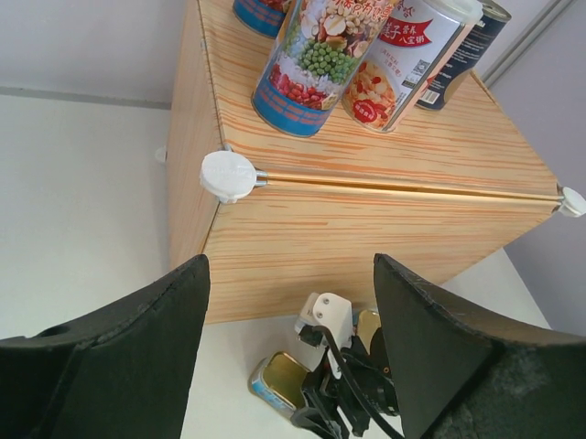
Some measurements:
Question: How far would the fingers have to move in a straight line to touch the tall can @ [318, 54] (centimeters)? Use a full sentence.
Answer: From the end effector fingertips to the tall can @ [318, 54] it is 15.5 cm.

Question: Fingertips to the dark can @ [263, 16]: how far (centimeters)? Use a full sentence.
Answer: The straight-line distance between the gripper tips and the dark can @ [263, 16] is 29.8 cm.

